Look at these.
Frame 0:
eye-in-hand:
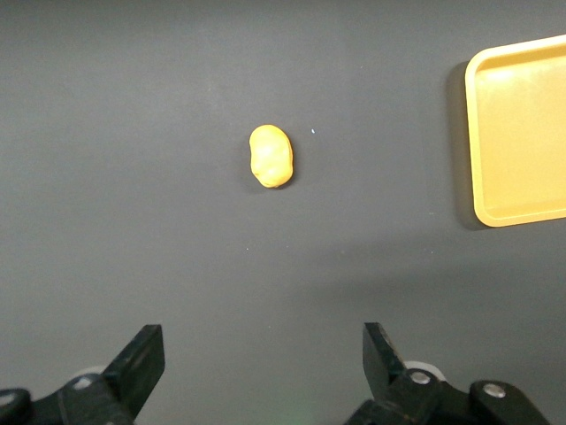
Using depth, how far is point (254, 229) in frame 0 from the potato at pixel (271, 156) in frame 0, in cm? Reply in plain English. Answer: Best guess: 13.4 cm.
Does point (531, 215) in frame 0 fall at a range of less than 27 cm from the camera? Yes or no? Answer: no
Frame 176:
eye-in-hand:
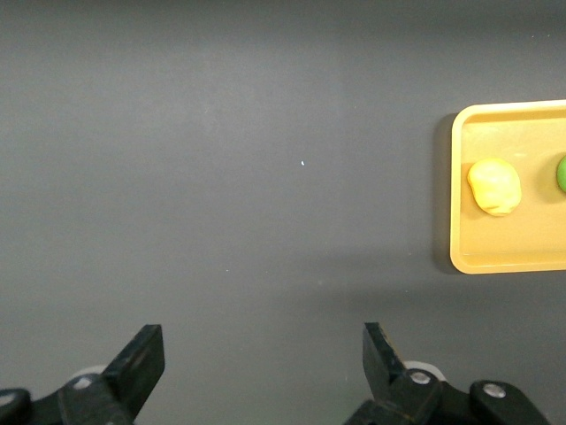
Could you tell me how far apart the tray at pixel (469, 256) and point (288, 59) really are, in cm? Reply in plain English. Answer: Looks like 43.5 cm.
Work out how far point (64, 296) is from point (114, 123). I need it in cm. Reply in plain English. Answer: Roughly 31.9 cm.
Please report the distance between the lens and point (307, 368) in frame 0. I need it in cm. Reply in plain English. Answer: Its depth is about 61.8 cm.
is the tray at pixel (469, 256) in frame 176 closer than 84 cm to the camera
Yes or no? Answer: yes
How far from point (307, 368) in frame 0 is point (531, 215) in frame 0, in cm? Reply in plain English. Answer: approx 44.6 cm
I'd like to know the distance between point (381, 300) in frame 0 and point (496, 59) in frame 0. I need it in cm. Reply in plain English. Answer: Roughly 41.0 cm in a straight line.
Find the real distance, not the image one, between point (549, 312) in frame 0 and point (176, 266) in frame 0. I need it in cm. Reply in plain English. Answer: Estimated: 64.7 cm.
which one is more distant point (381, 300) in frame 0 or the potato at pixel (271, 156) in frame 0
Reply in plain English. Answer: It would be point (381, 300) in frame 0.
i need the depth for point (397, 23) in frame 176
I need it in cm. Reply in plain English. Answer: About 52.6 cm from the camera.
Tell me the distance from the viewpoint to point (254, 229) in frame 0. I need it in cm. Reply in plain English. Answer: I'd estimate 57.8 cm.
